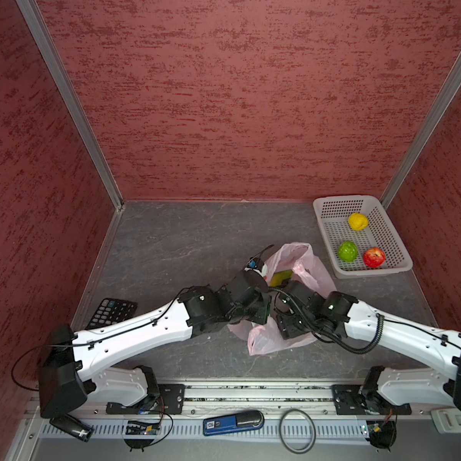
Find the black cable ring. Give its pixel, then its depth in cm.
(294, 410), 73.6 cm
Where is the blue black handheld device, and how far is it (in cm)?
(252, 418), 67.6 cm
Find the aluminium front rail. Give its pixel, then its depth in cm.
(297, 400), 76.5 cm
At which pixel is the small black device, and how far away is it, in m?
(75, 428), 0.684 m
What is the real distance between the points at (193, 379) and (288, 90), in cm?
92.5
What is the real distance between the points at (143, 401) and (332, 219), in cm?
91.3
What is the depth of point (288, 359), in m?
0.83
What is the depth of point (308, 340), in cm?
73.6
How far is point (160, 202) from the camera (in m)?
1.24
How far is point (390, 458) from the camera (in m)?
1.01
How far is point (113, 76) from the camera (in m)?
0.86
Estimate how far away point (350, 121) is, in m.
0.98
